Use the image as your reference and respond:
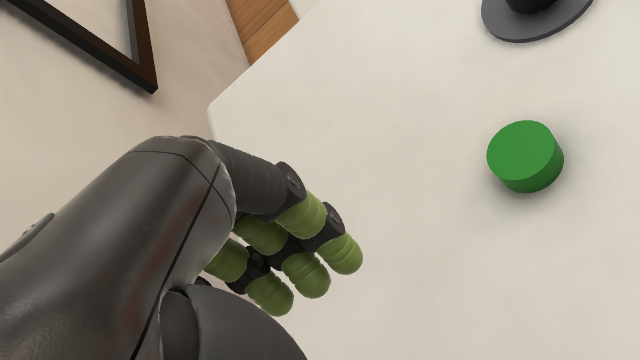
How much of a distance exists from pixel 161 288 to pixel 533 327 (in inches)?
14.18

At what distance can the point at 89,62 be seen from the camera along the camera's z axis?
3.964 ft

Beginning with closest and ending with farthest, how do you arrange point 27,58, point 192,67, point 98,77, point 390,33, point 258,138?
point 390,33 < point 258,138 < point 27,58 < point 98,77 < point 192,67

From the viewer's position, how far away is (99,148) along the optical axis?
1.03 metres

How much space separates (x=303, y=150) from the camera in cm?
63.1

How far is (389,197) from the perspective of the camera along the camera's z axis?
20.63 inches

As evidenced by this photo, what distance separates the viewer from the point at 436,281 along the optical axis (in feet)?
1.49

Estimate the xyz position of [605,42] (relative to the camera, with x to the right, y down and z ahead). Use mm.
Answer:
(241, -116, 454)

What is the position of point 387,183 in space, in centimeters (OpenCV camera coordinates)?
(6.7, 0.3, 53.3)

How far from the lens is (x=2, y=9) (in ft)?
3.51

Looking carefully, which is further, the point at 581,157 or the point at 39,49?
the point at 39,49

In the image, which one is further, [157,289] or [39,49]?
[39,49]

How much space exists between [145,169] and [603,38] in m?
0.45

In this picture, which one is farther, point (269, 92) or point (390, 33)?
point (269, 92)

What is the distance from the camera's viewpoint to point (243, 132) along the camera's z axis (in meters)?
0.72

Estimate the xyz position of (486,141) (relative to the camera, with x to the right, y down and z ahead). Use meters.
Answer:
(0.150, -0.035, 0.484)

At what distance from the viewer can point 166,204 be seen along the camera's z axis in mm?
110

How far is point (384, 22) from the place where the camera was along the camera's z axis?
2.102 feet

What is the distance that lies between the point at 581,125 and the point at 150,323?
16.84 inches

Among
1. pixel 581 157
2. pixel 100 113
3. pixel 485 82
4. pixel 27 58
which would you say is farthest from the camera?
pixel 100 113

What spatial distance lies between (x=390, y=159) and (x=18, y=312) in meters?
0.48

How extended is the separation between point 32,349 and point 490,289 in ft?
1.30

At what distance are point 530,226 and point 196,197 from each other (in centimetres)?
36.4
